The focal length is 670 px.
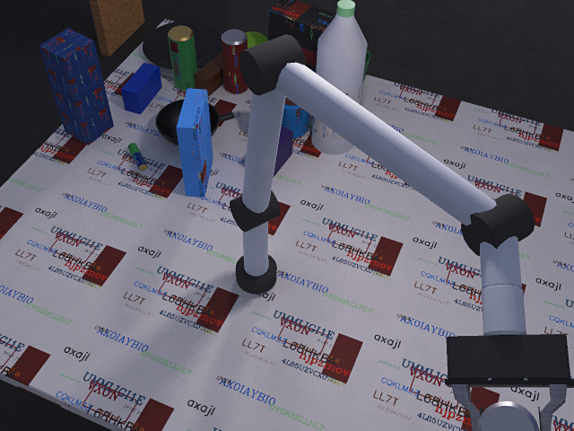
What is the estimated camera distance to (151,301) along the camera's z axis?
1.114m

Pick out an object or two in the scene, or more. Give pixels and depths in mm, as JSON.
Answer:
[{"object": "battery", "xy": [137, 156], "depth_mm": 1307}, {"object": "block", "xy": [142, 88], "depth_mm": 1387}, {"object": "box", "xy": [77, 84], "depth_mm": 1248}]

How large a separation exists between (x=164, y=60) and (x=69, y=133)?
0.292 metres

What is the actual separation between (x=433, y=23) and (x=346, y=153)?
607 mm

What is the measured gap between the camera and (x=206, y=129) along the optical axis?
1229 mm

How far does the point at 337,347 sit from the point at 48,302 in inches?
18.83

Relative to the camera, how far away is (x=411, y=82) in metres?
1.908

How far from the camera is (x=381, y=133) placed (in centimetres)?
73.1

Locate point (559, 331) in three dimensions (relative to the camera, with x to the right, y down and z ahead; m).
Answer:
(0.440, 0.188, 1.091)

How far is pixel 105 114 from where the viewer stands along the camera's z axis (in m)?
1.350

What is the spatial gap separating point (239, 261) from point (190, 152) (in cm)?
21.3

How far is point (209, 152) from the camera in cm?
127.9

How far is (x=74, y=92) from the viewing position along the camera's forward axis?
1.251 metres

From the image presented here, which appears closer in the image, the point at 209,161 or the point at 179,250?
the point at 179,250

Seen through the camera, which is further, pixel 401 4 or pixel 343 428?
pixel 401 4

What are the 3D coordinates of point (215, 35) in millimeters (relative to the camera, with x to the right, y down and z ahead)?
(-167, -421, 1578)

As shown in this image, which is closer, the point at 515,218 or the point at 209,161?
the point at 515,218

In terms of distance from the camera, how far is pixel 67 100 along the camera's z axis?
4.204 feet
